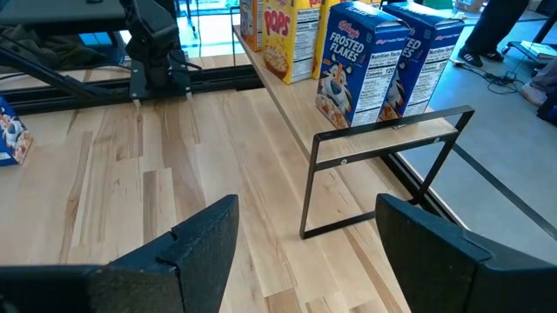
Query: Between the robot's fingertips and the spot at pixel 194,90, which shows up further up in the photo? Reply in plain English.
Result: In the photo, the spot at pixel 194,90 appears further up.
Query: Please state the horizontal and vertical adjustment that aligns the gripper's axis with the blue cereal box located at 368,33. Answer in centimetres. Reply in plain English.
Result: The alignment correction needed for the blue cereal box located at 368,33 in the gripper's own frame is 6.4 centimetres to the right and 7.1 centimetres up.
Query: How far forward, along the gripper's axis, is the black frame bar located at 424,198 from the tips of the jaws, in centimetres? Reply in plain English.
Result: To be level with the black frame bar located at 424,198, the gripper must still advance 29.5 centimetres.
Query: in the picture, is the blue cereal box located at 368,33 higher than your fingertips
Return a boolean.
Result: True.
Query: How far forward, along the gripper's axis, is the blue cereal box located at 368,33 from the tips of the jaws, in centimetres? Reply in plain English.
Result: To be level with the blue cereal box located at 368,33, the gripper must still advance 17.8 centimetres.
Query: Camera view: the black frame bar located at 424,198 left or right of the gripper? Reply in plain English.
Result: To grasp the black frame bar located at 424,198, the jaws have to slide right.
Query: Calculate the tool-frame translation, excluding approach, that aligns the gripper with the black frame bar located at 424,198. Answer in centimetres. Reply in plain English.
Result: The sideways and vertical offset from the gripper's axis to the black frame bar located at 424,198 is 20.8 centimetres to the right and 16.1 centimetres down.
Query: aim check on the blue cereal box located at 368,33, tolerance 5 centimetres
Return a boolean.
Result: False
